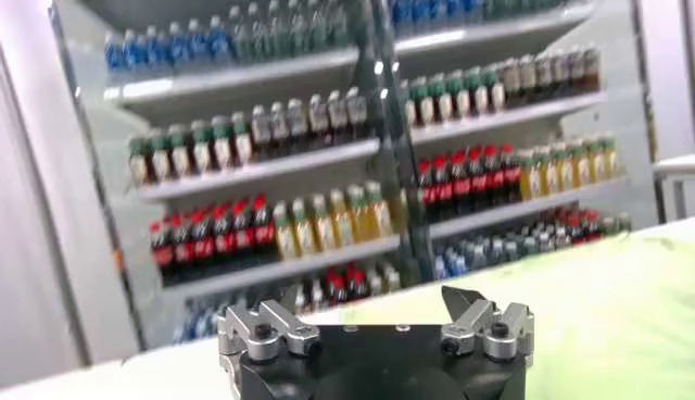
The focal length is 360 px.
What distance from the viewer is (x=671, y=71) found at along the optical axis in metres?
1.502

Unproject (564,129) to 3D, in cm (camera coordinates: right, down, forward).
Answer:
(85.1, -29.7, 139.8)

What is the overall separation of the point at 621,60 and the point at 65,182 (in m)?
2.140

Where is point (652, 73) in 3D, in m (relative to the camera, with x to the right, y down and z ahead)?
(1.146, -0.497, 1.337)

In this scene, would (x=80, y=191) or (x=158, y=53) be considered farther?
(x=80, y=191)

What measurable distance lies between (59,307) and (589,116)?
2178 mm

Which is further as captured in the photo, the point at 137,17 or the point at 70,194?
the point at 70,194

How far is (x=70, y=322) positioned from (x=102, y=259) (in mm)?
248

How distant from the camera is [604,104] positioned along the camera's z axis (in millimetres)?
1450

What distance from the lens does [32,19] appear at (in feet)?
3.875

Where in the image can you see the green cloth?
(608,314)

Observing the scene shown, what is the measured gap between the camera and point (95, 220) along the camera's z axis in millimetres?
1300

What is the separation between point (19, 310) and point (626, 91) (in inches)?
96.77

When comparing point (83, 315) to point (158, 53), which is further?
point (83, 315)

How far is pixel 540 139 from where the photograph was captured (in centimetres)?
135.8

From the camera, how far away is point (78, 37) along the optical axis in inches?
41.03

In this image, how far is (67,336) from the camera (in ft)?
4.278

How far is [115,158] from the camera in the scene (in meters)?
1.113
